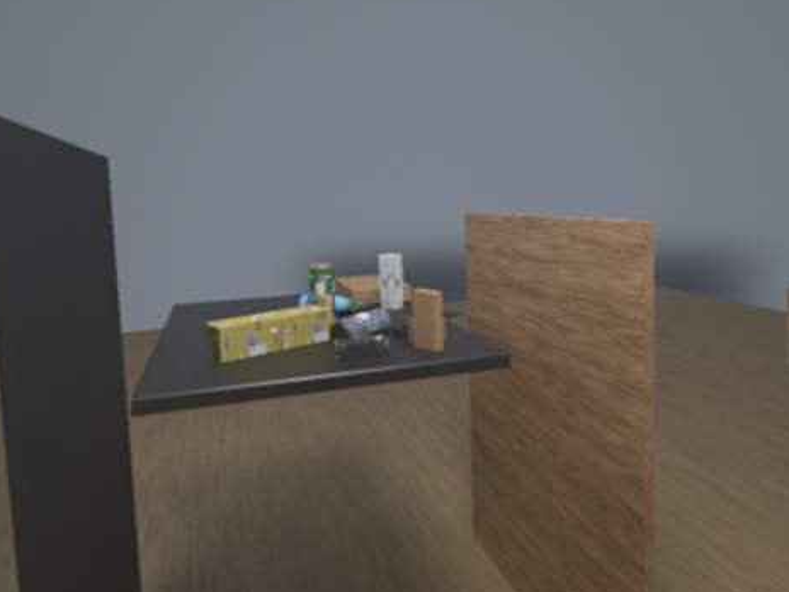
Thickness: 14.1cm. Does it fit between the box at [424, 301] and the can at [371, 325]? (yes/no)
No.

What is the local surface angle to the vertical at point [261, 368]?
90 deg.

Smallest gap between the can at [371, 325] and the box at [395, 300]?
24.1cm.

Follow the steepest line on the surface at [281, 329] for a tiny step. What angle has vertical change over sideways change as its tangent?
90 deg.

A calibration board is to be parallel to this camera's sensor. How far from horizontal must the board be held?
80 deg.

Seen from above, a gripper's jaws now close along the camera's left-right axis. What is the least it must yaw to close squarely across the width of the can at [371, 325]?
35 deg.

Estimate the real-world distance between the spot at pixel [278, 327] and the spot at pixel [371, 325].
17.4cm.

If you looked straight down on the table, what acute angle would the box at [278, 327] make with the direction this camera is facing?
51 deg.

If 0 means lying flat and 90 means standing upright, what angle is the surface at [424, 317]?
90 deg.

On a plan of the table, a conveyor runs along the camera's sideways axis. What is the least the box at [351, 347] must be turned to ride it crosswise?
81 deg.

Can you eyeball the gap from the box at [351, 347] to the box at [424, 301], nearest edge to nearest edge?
5.5cm.

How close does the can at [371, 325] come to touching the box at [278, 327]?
4.7cm.

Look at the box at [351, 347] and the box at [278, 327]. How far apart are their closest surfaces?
10.0cm.

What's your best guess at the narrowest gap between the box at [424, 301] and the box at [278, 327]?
18.2cm.

